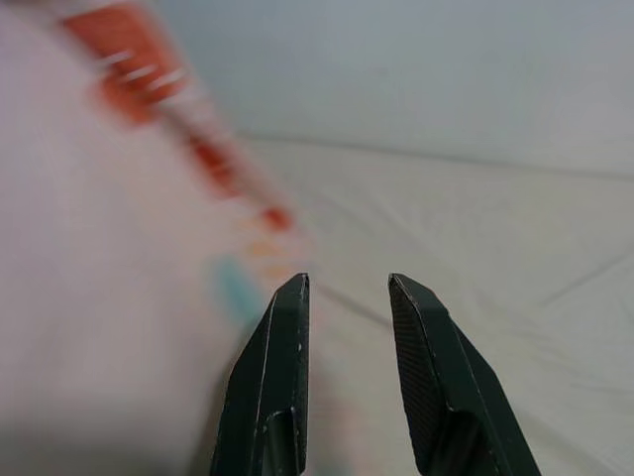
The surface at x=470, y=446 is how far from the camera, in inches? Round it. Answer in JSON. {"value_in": 3}
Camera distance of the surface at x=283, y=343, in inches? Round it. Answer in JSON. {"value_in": 3}
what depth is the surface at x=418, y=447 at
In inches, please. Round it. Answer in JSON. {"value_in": 3}
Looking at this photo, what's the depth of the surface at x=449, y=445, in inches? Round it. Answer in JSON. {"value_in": 3}
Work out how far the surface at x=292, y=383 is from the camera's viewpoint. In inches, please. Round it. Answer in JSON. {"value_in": 3}
